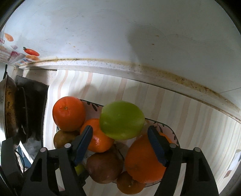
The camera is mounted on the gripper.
Compare the speckled ledge at (135,67) with pixel (150,53): which one is closer to the camera? pixel (150,53)
Compare pixel (176,45) with pixel (92,44): which one is closer to the camera? pixel (176,45)
Compare pixel (183,153) with pixel (120,108): which one is closer to the camera? pixel (183,153)
